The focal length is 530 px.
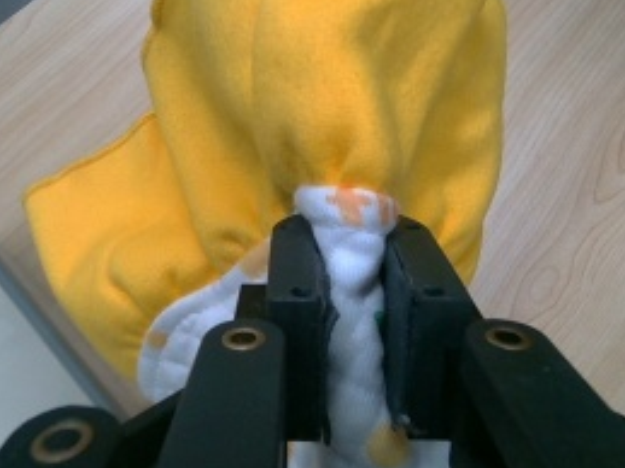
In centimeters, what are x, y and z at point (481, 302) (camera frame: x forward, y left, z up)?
(30.3, -9.6, -3.9)

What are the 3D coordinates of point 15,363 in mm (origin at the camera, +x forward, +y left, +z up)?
(309, 179, -78)

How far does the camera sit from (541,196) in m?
0.33

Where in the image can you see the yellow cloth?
[324,83]

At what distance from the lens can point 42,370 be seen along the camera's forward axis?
306 mm

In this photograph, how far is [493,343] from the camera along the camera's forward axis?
7.1 cm

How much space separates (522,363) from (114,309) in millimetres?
110

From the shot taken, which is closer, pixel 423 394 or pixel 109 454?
pixel 109 454

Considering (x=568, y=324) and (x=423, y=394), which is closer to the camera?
(x=423, y=394)

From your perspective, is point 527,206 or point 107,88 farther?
point 107,88

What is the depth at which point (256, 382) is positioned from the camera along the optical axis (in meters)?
0.06

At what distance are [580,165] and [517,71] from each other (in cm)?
8.2

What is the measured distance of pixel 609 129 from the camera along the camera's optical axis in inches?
13.51

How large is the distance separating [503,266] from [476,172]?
20.4cm

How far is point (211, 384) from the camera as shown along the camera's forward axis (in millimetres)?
62

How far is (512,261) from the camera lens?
1.025 feet

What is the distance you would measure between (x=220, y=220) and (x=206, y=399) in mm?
71

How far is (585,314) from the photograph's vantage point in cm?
29.6
